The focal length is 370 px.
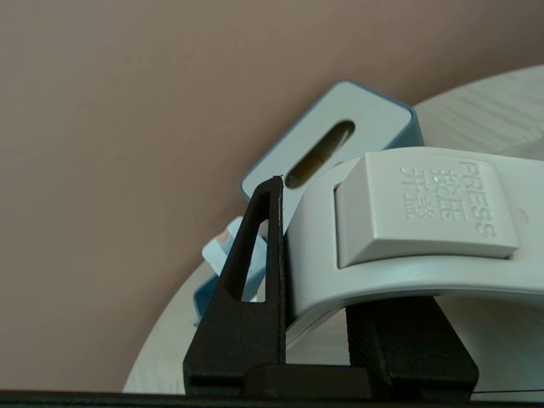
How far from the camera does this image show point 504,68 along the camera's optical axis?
546 millimetres

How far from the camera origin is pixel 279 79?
0.41 m

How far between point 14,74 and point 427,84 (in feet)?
1.56

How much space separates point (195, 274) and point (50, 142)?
10.01 inches

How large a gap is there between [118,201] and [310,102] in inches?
10.08

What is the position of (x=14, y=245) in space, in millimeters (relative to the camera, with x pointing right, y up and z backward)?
(-287, -47, -416)

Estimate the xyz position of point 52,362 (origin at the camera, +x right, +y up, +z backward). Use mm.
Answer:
(-341, -247, -577)

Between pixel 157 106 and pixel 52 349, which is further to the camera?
pixel 52 349

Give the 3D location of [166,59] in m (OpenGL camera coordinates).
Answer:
(-0.099, 0.136, -0.351)

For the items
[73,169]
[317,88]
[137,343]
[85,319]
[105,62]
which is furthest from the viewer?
[137,343]

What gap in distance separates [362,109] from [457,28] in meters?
0.19

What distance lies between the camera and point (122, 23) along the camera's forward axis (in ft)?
1.04

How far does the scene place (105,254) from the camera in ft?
1.56

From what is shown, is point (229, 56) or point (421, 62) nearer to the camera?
point (229, 56)

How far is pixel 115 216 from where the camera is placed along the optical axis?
44.3cm

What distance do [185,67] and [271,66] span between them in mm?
92

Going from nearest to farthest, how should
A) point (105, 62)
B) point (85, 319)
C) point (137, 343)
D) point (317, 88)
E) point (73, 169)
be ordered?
point (105, 62) → point (73, 169) → point (317, 88) → point (85, 319) → point (137, 343)

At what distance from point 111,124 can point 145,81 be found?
0.06m

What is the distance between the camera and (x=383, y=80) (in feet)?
1.55

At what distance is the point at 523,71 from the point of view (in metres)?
0.43

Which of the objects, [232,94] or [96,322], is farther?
[96,322]

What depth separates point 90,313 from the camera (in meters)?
0.54

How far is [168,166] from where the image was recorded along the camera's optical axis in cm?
42.7
